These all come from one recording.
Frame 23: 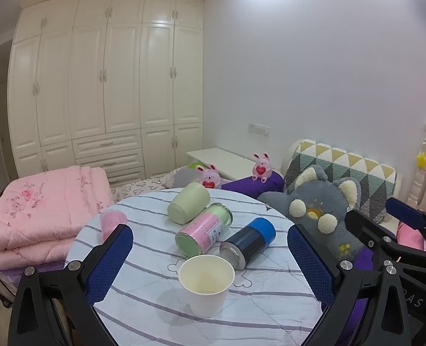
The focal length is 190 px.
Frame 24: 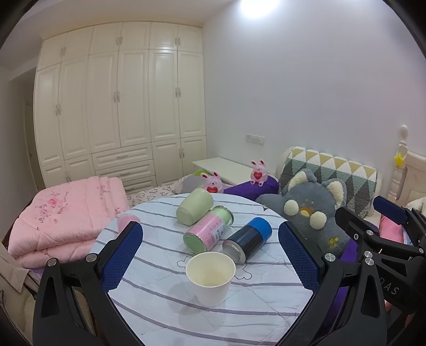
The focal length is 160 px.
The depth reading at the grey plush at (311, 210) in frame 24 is 72.8 cm.
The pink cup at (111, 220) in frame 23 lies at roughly 36.4 cm from the camera.
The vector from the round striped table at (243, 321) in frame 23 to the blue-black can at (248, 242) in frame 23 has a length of 14.4 cm.
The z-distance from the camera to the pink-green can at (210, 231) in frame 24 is 34.6 cm.
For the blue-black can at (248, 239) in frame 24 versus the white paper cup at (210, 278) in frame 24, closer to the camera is the white paper cup.
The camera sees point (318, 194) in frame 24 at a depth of 72.9 cm.
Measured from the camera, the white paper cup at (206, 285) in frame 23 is 26.0 cm away.
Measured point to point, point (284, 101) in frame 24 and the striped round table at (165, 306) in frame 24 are 145.1 cm apart.
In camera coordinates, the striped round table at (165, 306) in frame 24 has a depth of 21.2 cm.
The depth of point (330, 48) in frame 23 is 83.6 cm.
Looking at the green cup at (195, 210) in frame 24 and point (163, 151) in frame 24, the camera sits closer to the green cup at (195, 210) in frame 24.
